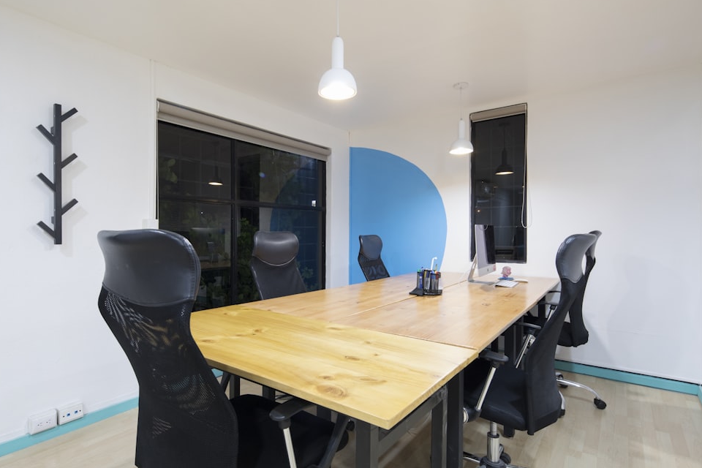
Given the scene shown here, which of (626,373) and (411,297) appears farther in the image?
(626,373)

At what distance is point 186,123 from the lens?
10.2 ft

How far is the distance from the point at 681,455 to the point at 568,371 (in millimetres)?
1293

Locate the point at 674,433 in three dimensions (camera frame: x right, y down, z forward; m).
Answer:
(2.08, 1.28, 2.25)

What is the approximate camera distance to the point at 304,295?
2.53 meters

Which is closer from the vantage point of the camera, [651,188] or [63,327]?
[63,327]

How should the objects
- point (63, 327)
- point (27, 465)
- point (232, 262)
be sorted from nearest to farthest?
point (27, 465) → point (63, 327) → point (232, 262)

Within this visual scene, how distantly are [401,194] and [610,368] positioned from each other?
8.99 feet

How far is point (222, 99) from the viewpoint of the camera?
3334mm

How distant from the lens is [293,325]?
1.67 m

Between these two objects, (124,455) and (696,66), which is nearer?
(124,455)

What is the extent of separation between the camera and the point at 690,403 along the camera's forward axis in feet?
8.72

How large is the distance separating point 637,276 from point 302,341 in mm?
3148

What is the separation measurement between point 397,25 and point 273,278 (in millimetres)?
1947

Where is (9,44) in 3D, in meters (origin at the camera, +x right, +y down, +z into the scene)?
(-2.07, -1.15, 2.17)

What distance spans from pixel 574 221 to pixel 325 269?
286 centimetres

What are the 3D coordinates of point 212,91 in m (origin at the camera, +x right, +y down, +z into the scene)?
(-1.27, -1.30, 3.25)

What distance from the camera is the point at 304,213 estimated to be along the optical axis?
4491 mm

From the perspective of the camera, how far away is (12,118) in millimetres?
2184

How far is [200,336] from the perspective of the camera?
4.95 ft

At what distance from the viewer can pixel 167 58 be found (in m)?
2.82

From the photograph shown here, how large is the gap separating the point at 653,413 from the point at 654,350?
2.28 feet

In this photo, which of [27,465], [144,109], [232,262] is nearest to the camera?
[27,465]
